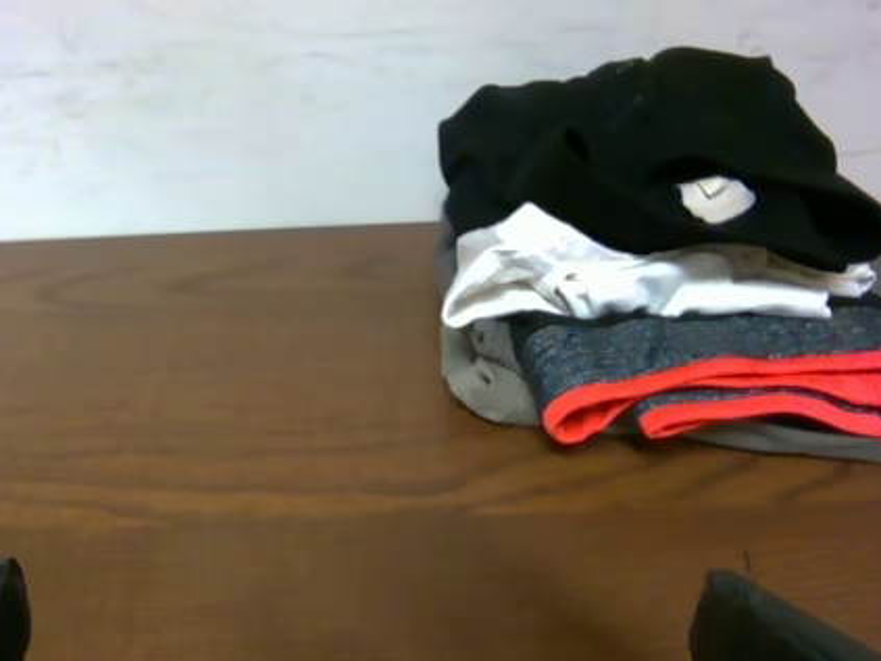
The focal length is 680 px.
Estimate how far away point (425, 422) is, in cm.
36.8
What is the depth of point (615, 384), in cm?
29.4
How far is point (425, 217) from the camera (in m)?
0.596
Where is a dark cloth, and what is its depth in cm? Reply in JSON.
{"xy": [586, 144], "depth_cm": 31.7}
